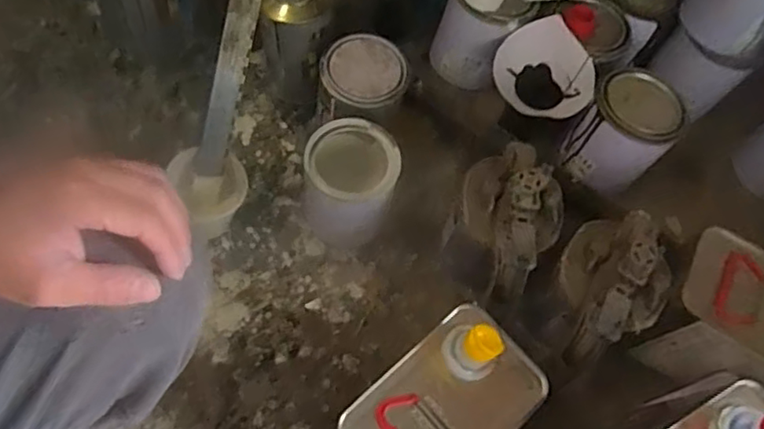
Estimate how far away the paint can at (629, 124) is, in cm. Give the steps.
Edges: (661, 81), (585, 186)
Physical span: about 15.5 cm
Apparent span = sqrt((661 - 585)^2 + (186 - 81)^2) = 130 px
Focal length: about 610 px
Distance from the camera = focal length * physical span / apparent span = 610 * 15.5 / 130 = 72.7 cm
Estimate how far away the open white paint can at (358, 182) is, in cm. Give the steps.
Edges: (351, 117), (351, 248)
Physical span: about 15.7 cm
Apparent span = 248 - 117 = 131 px
Distance from the camera = focal length * physical span / apparent span = 610 * 15.7 / 131 = 73.1 cm
